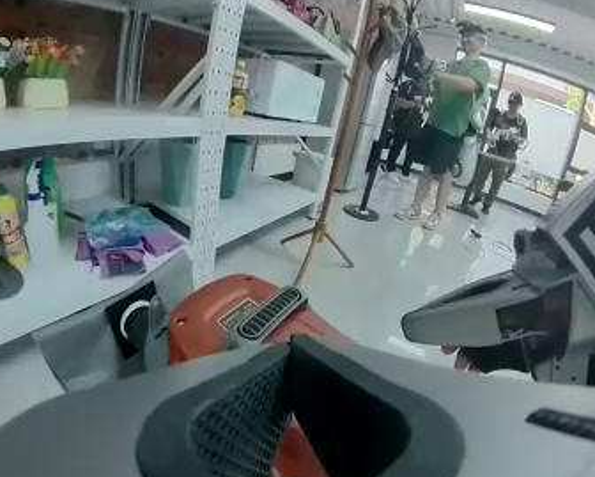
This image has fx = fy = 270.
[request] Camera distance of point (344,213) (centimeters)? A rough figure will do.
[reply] 202 cm.
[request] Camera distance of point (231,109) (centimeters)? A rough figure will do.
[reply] 90 cm.
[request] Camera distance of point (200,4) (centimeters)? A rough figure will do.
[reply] 73 cm.
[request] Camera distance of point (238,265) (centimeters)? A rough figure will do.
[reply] 117 cm.
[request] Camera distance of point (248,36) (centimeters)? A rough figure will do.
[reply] 118 cm.
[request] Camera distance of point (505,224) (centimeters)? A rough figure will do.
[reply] 293 cm.
